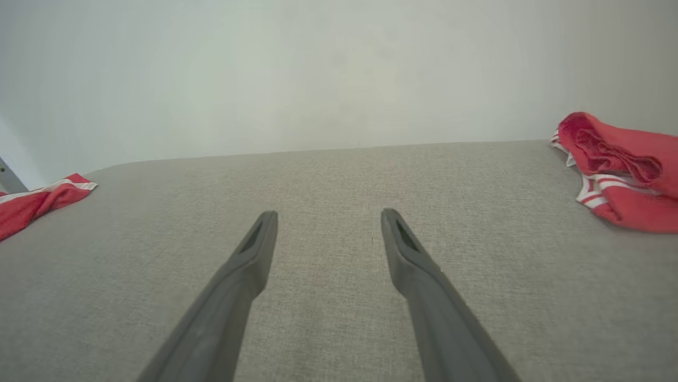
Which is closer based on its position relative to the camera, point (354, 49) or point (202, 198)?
point (202, 198)

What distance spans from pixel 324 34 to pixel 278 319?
0.474 m

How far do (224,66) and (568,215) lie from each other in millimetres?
597

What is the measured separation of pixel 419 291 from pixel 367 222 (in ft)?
0.471

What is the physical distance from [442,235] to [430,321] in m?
0.138

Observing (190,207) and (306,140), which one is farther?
(306,140)

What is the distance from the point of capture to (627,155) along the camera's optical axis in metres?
0.194

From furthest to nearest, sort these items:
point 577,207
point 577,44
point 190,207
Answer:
point 577,44 > point 190,207 > point 577,207

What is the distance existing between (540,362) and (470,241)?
83 millimetres

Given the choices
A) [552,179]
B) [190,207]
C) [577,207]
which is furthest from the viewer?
[190,207]

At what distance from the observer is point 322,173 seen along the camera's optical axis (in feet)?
1.016

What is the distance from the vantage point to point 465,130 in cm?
48.2

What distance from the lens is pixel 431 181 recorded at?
258mm

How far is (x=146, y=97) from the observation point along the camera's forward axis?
0.595 metres

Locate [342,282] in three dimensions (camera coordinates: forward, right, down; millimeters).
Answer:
(172, 1, 48)

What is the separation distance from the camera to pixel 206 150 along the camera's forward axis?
639 millimetres

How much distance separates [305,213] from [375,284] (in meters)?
0.101

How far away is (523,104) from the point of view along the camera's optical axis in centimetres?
43.7

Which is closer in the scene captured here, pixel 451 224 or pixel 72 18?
pixel 451 224

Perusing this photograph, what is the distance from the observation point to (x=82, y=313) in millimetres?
184

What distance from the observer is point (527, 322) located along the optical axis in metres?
0.135

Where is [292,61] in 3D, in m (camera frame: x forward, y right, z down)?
(0.484, -0.091, -0.280)

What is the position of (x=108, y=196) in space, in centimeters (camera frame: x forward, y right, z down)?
(35.0, -32.5, -2.0)
